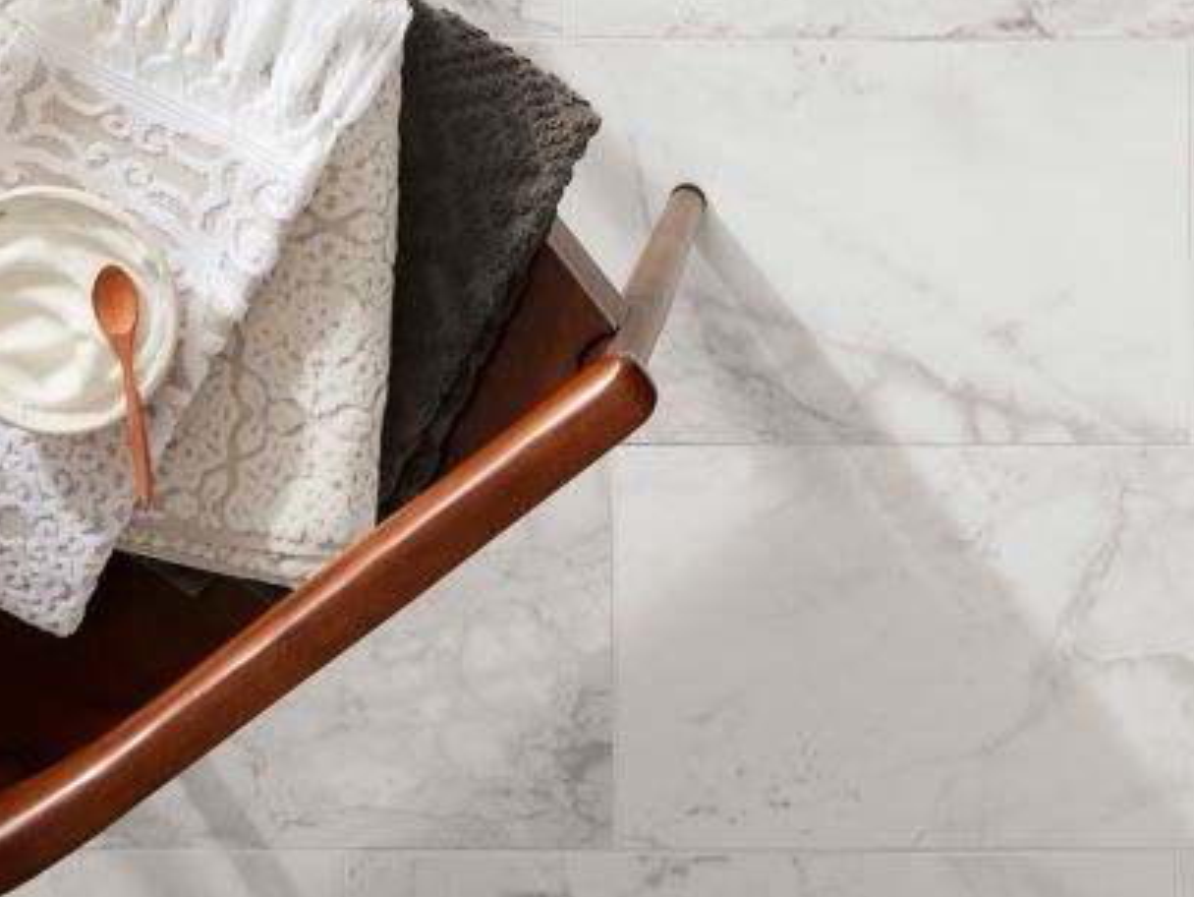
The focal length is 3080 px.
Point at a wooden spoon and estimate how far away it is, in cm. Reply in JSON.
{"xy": [122, 343], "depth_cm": 174.1}
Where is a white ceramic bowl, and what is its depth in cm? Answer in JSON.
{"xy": [128, 258], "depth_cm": 175.3}
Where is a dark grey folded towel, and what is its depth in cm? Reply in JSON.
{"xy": [446, 181], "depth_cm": 183.6}
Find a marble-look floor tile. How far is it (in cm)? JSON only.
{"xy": [1030, 650], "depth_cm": 221.2}
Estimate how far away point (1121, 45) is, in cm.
219.3
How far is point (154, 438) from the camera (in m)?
1.771
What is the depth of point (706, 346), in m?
2.203
